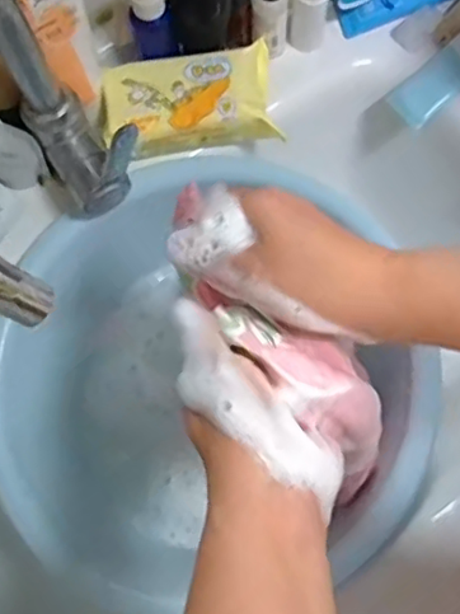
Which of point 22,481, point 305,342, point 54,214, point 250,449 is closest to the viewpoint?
point 250,449

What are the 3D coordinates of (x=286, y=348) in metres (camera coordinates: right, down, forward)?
(0.027, 0.020, 0.343)

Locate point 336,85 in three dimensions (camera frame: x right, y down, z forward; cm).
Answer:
(8.9, -18.5, 59.6)

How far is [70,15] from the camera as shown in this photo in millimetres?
457

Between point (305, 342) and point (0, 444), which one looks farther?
point (0, 444)

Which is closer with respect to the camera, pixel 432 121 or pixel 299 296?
pixel 299 296

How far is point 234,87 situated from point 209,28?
44 mm

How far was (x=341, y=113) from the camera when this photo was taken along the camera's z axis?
1.988 feet

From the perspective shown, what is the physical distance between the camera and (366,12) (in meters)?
0.574

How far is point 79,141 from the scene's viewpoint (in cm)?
50.1

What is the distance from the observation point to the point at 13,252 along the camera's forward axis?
0.552 meters

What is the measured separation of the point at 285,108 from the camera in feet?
1.991

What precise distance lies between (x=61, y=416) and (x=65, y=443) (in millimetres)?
21

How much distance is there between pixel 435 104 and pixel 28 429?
15.70 inches

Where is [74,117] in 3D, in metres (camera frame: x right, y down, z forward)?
(-0.105, -0.128, 0.494)

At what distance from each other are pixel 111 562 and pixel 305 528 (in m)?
0.233

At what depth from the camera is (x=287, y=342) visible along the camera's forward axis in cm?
34.7

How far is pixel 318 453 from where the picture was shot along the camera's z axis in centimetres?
32.2

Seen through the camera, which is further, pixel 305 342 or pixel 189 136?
pixel 189 136

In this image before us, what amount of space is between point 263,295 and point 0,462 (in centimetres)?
26.1

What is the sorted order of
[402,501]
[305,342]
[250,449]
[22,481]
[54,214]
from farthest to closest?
[54,214] → [22,481] → [402,501] → [305,342] → [250,449]

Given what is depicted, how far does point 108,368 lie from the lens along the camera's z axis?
1.957 feet

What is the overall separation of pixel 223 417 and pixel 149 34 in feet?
1.086
